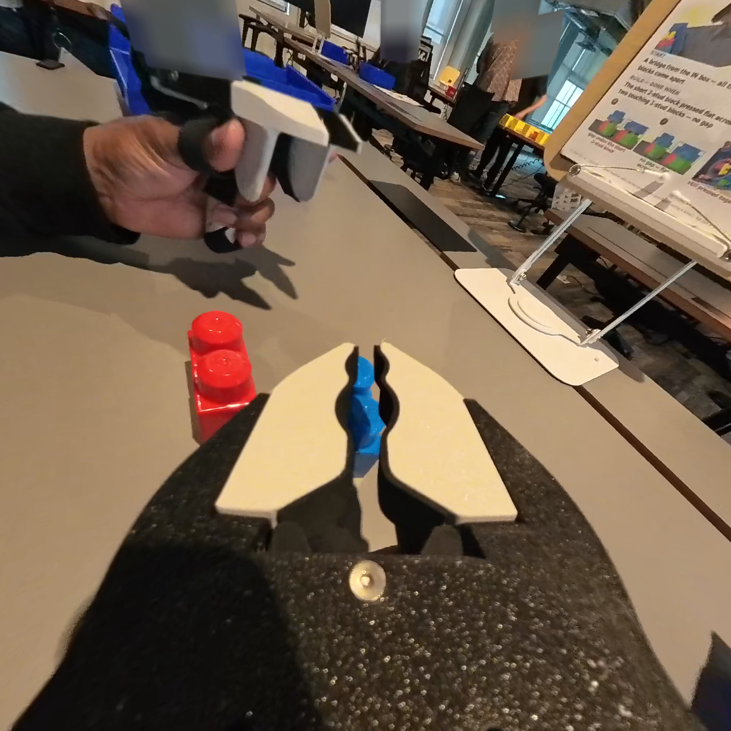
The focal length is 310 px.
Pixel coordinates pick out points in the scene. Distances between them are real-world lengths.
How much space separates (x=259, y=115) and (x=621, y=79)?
46.2 centimetres

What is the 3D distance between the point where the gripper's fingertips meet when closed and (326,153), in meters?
0.15

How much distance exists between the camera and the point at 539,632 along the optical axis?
0.04m

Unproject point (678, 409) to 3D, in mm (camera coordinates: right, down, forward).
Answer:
(409, 57, 401)

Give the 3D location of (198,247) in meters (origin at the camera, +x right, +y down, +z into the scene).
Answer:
(-0.169, -0.119, 0.310)

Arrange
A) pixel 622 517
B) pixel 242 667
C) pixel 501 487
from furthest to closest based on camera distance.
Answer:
pixel 622 517 → pixel 501 487 → pixel 242 667

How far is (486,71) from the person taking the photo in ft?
9.32

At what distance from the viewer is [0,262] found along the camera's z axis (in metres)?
0.23

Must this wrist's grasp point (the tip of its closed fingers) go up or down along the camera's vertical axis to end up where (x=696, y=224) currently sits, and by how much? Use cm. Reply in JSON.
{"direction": "up", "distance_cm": 14.1}

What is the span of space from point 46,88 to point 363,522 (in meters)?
0.71

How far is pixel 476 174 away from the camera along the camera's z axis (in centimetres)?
471.5

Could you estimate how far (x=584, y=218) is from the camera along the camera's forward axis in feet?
5.36

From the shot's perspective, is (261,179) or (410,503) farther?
(261,179)

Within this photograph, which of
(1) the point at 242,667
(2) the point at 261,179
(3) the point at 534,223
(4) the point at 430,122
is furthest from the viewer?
(3) the point at 534,223

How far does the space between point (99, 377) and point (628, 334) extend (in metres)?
3.50

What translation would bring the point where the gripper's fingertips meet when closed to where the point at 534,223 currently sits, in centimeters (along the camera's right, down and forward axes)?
(229.4, -192.1, 402.3)

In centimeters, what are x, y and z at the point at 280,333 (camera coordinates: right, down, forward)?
(-7.4, -2.8, 26.8)

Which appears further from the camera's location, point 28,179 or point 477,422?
point 28,179

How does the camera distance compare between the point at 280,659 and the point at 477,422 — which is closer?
the point at 280,659

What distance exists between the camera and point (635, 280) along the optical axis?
149.0 centimetres

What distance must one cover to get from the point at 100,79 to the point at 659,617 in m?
0.97

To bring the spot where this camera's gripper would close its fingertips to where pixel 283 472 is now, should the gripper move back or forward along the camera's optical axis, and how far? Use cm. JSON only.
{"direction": "back", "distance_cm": 7.4}

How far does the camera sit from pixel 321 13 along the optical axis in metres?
2.71

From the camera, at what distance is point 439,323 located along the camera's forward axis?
356mm

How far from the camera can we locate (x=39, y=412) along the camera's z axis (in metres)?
0.17

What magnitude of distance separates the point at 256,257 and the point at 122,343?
16.3 centimetres
